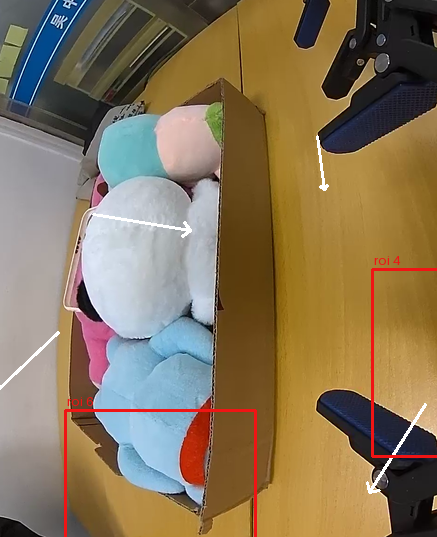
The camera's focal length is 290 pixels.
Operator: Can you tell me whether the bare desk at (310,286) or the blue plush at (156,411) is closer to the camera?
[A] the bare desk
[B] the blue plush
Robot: B
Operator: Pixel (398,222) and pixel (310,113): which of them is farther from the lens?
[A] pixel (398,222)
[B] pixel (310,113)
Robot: B
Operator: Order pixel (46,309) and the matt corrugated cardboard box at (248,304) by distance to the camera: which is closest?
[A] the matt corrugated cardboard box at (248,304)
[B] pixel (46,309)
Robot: A
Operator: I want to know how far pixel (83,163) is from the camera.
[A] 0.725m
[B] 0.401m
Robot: A
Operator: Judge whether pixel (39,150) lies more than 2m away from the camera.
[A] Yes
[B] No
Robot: B
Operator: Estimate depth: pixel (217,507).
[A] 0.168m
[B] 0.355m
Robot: A
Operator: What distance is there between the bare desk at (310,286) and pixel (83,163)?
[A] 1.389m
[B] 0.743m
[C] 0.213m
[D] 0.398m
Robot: B
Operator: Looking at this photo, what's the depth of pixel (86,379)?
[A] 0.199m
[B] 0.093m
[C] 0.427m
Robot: C
